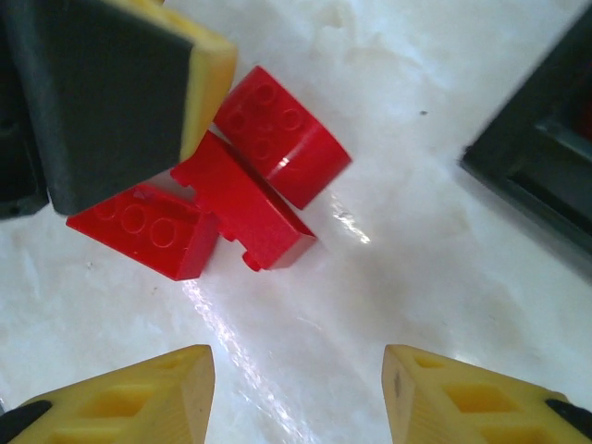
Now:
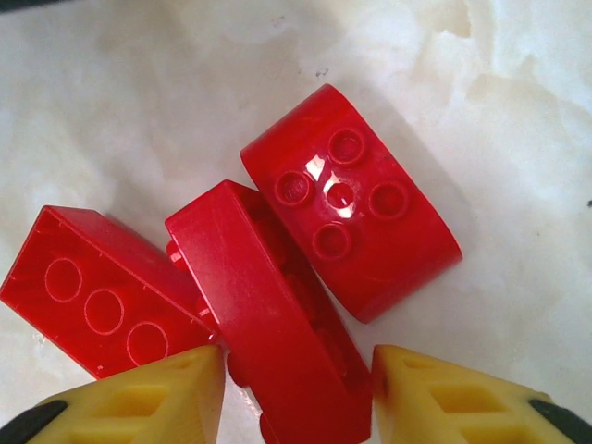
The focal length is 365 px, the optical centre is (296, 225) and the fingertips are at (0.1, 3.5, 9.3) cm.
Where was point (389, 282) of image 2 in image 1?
[308, 177]
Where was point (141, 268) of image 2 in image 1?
[159, 191]
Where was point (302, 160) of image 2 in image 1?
[241, 105]
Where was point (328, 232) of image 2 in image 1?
[261, 144]
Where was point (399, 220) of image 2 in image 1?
[298, 130]
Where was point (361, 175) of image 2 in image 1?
[274, 107]
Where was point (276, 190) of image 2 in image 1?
[228, 124]
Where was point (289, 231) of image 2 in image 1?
[239, 147]
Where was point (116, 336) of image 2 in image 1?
[142, 231]
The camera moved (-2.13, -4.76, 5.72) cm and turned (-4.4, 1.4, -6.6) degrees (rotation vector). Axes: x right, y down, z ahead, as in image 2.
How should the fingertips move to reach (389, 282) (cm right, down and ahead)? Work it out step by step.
Same point in image 1: (308, 177)
Lens distortion: small
With the camera's turn undone = (308, 177) rotated by (4.4, -1.4, 6.6) degrees = (306, 149)
Disparity in y = 149 - 282 = -133 px
Pixels from centre = 149 - 225 = -76 px
Depth = (focal length * move down - pixels from centre * move ahead) / disparity = (365 * (-4.76) - (-76) * 5.72) / (-133) = (-1737.4 - (-434.72)) / (-133) = -1302.68 / (-133) = 9.8 cm
Right of the camera = (x - centre x) * depth / focal length = (389 - 296) * 9.8 / 365 = 2.5 cm
Down from the camera = (y - centre y) * depth / focal length = (282 - 225) * 9.8 / 365 = 1.5 cm
Offset = (right, down, depth) - fingertips = (2.5, 1.5, 9.8) - (0.1, 3.5, 9.3) = (2.4, -2.0, 0.5) cm
If I closed now, would that point be between the fingertips? maybe
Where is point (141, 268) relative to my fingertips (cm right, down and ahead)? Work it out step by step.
Same point in image 1: (159, 191)
Lens distortion: small
With the camera's turn undone = (159, 191) rotated by (4.4, -1.4, 6.6) degrees = (154, 146)
Disparity in y = 146 - 268 = -122 px
Pixels from centre = 146 - 225 = -79 px
Depth = (focal length * move down - pixels from centre * move ahead) / disparity = (365 * (-4.76) - (-79) * 5.72) / (-122) = (-1737.4 - (-451.88)) / (-122) = -1285.52 / (-122) = 10.5 cm
Right of the camera = (x - centre x) * depth / focal length = (141 - 296) * 10.5 / 365 = -4.5 cm
Down from the camera = (y - centre y) * depth / focal length = (268 - 225) * 10.5 / 365 = 1.2 cm
Offset = (right, down, depth) - fingertips = (-4.5, 1.2, 10.5) - (0.1, 3.5, 9.3) = (-4.6, -2.3, 1.2) cm
If I closed now, would that point be between the fingertips? no
